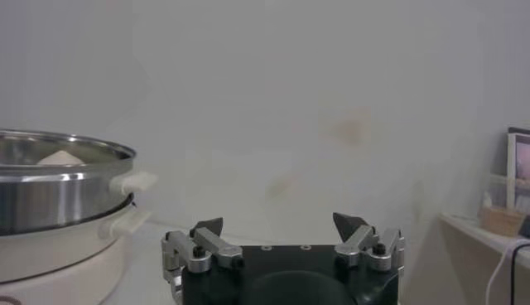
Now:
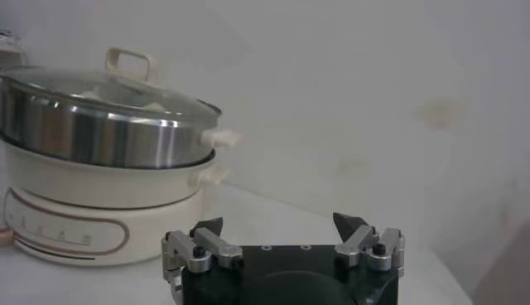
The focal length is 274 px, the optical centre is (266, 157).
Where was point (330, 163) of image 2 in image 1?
[262, 190]
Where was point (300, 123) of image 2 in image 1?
[228, 154]
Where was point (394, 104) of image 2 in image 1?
[311, 128]
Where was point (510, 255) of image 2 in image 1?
[426, 251]
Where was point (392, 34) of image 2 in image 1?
[301, 67]
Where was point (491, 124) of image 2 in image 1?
[393, 139]
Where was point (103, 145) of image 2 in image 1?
out of view
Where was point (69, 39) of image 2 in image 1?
out of view
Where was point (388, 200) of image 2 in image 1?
[319, 218]
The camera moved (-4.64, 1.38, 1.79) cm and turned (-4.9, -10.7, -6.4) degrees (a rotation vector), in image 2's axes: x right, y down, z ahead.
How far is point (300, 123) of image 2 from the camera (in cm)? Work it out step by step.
Match in image 1: (228, 154)
Lens distortion: small
With the camera's turn undone = (228, 154) rotated by (4.9, 10.7, 6.4) degrees = (281, 129)
Disparity in x = 281 - 300 = -19 px
Pixels from centre = 281 - 266 = 15 px
Depth = (focal length × move right - pixels from centre × move ahead) / disparity = (274 × (-4.64) - 15 × 1.79) / (-19) = (-1271.36 - 26.85) / (-19) = -1298.21 / (-19) = 68.3 cm
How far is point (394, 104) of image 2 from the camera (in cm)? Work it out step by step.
Match in image 1: (311, 128)
Lens distortion: small
With the camera's turn undone = (311, 128) rotated by (4.9, 10.7, 6.4) degrees = (371, 110)
Disparity in x = 371 - 394 = -23 px
Pixels from centre = 371 - 266 = 105 px
Depth = (focal length × move right - pixels from centre × move ahead) / disparity = (274 × (-4.64) - 105 × 1.79) / (-23) = (-1271.36 - 187.95) / (-23) = -1459.31 / (-23) = 63.4 cm
